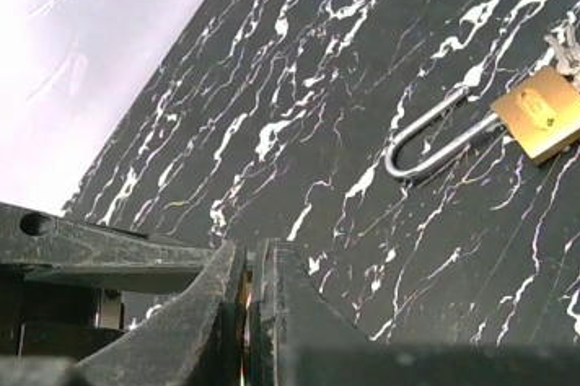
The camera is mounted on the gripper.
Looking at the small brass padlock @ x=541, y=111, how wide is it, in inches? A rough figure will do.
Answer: 2 inches
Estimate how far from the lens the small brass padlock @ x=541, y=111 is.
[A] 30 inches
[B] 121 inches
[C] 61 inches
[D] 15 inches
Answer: D
